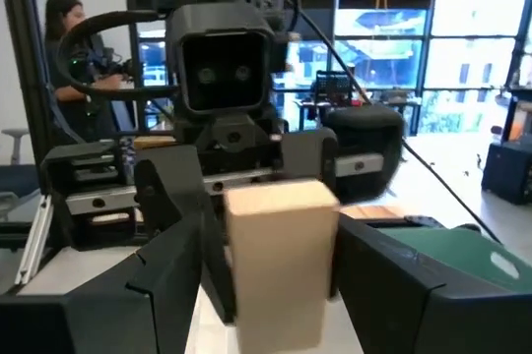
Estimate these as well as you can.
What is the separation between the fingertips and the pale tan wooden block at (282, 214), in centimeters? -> 3 cm
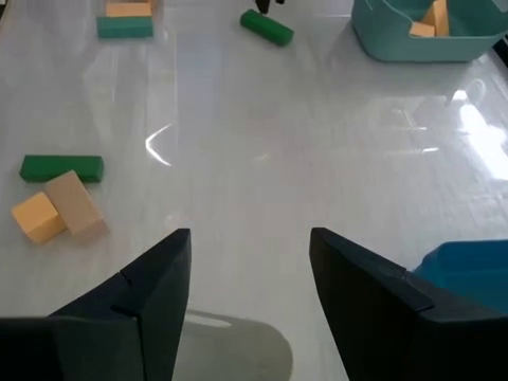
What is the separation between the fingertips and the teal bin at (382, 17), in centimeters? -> 44 cm
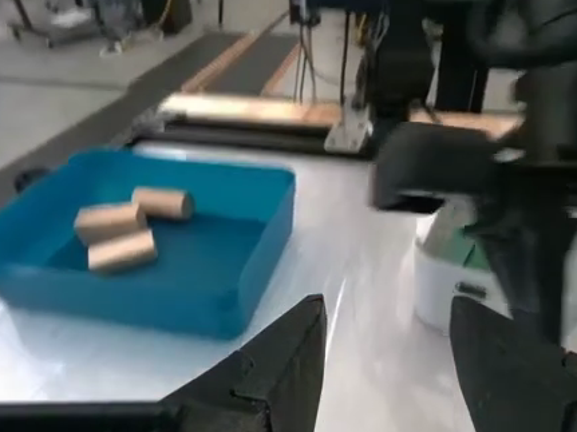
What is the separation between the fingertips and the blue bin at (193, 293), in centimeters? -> 25 cm
